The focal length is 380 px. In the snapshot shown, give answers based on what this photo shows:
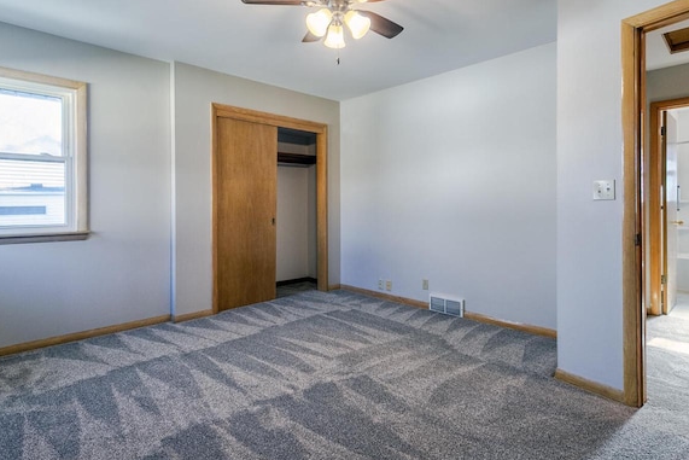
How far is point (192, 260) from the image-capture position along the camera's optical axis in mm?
3868

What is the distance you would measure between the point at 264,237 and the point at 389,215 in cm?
153

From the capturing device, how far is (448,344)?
122 inches

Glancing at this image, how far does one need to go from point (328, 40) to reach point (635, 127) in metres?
1.86

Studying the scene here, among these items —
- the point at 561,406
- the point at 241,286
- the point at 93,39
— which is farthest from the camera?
the point at 241,286

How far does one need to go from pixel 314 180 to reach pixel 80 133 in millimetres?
3239

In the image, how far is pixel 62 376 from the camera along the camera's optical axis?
263cm

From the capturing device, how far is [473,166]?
3.70m

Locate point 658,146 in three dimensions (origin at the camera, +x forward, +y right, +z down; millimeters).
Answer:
(3751, 3216, -855)

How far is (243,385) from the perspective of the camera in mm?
2454

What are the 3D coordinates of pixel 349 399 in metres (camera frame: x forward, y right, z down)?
(2.26, 0.03, 1.00)

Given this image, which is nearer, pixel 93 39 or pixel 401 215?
pixel 93 39

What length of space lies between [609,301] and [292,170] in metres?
4.51

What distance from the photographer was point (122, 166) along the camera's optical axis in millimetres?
3474

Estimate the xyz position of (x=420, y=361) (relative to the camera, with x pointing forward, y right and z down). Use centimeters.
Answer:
(277, 56, 96)

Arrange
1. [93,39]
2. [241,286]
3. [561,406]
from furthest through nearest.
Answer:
[241,286] > [93,39] > [561,406]

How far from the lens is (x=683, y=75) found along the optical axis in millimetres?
3500

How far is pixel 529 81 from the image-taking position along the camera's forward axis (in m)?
3.26

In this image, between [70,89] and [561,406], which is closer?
[561,406]

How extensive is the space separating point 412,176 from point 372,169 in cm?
64

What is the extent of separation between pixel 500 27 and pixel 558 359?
247 cm

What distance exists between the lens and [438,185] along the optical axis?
3997mm

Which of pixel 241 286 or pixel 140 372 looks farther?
pixel 241 286
